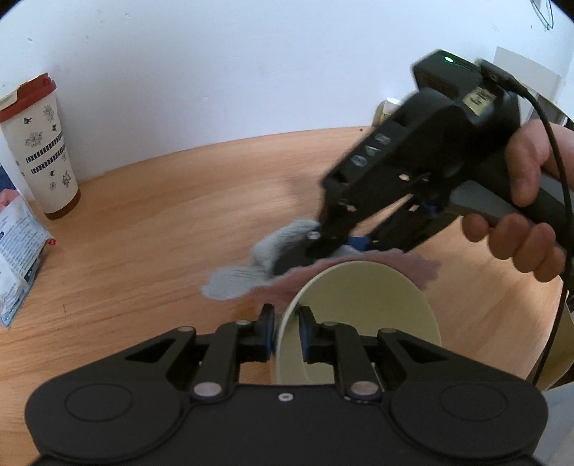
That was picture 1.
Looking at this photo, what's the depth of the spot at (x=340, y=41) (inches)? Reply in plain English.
Looks like 13.2 inches.
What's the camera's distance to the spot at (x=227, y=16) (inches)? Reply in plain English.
9.9 inches from the camera.
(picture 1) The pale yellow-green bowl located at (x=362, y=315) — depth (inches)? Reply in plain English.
The depth is 6.6 inches.
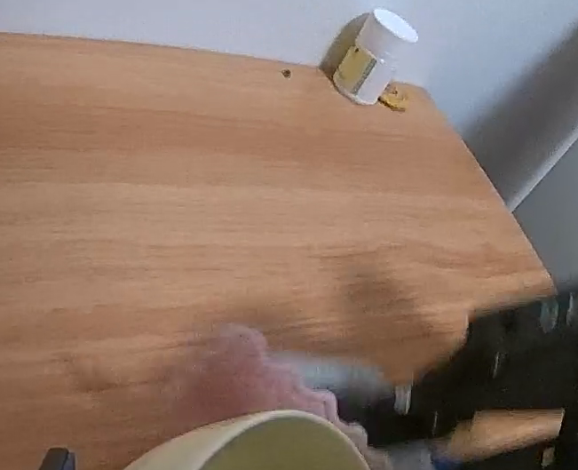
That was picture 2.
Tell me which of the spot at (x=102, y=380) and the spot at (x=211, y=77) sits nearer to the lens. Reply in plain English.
The spot at (x=102, y=380) is in front.
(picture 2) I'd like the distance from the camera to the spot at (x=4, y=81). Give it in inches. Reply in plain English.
The spot at (x=4, y=81) sits about 13.8 inches away.
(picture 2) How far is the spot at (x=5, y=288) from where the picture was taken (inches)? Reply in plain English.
10.5 inches, roughly.
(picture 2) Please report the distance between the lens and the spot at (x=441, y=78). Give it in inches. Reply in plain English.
24.2 inches, roughly.
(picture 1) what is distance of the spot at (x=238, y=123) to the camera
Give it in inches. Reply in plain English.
Roughly 15.3 inches.
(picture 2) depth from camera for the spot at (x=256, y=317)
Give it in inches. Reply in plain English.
About 12.9 inches.
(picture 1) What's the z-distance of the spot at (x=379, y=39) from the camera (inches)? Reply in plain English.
13.7 inches.
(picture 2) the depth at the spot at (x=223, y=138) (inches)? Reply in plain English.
Maybe 16.2 inches.
